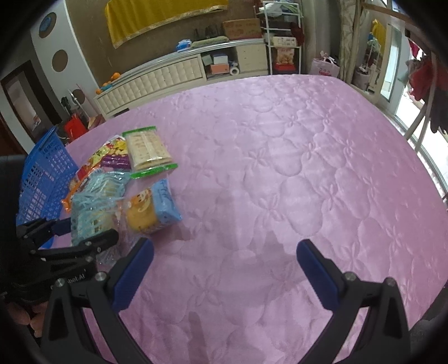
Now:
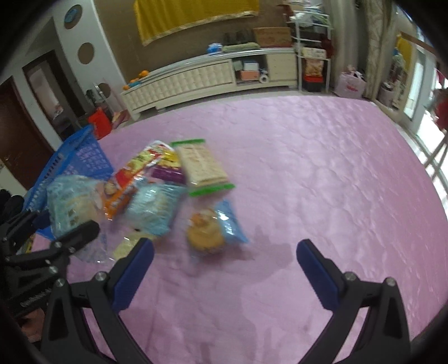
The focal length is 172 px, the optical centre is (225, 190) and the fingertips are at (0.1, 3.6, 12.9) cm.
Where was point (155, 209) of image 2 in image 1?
[100, 195]
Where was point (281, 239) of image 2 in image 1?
[223, 215]
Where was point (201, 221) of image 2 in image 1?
[139, 202]
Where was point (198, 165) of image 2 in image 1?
[143, 149]
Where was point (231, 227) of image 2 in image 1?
[164, 204]
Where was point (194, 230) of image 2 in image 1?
[132, 211]
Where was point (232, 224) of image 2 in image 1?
[165, 201]
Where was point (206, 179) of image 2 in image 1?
[148, 161]
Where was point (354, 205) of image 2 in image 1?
[313, 172]
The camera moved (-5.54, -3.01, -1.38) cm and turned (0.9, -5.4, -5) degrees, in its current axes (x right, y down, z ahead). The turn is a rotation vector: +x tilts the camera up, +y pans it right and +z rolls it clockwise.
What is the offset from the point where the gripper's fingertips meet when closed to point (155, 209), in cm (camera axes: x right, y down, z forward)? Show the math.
Match in image 1: (100, 195)
Lens distortion: too large to triangulate
Estimated depth: about 21.1 cm
Right of the camera: about -9.1 cm
Down from the camera: about 2.5 cm
Offset = (right, down, depth) - fingertips = (-9.1, 2.5, 21.1) - (0.1, 3.6, 12.9) = (-9.2, -1.1, 8.2) cm
Between the fingers? no
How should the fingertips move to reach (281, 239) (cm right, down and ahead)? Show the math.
Match in image 1: (223, 215)
Lens distortion: too large to triangulate
Estimated depth: about 19.4 cm
Right of the camera: about 6.8 cm
Down from the camera: about 6.0 cm
Offset = (right, down, depth) - fingertips = (6.8, 6.0, 19.4) - (0.1, 3.6, 12.9) = (6.7, 2.4, 6.5) cm
Between the fingers? no
